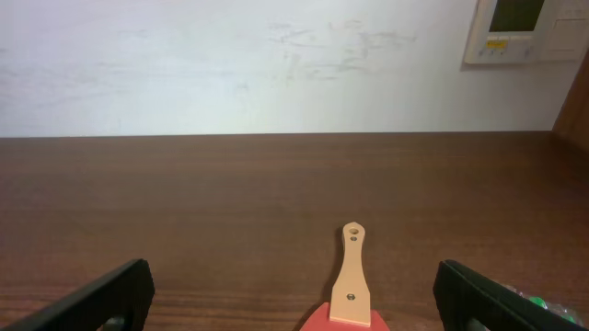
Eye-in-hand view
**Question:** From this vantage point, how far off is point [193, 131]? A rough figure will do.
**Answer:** It's roughly 632 millimetres from the lens.

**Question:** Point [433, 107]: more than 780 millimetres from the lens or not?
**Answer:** No

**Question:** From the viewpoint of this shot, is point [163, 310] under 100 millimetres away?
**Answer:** No

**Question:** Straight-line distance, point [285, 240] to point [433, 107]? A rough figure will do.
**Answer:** 450 millimetres or so.

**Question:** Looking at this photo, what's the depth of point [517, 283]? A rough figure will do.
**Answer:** Around 296 millimetres.

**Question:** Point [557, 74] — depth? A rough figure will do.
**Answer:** Depth: 585 millimetres.

